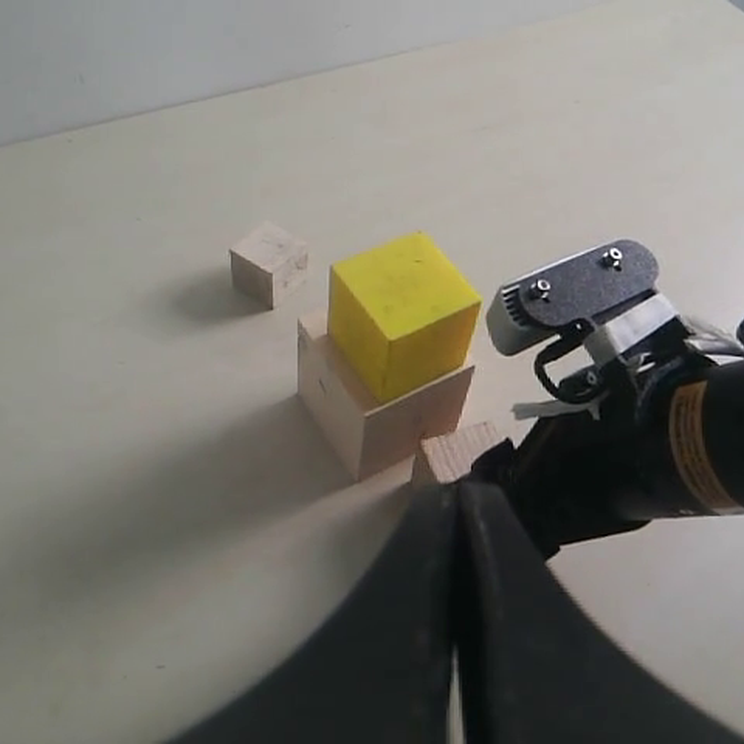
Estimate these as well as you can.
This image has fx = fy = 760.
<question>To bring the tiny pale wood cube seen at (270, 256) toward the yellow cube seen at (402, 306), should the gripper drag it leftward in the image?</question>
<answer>no</answer>
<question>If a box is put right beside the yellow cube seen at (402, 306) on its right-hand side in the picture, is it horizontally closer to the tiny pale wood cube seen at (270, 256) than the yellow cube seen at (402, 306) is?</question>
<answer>no</answer>
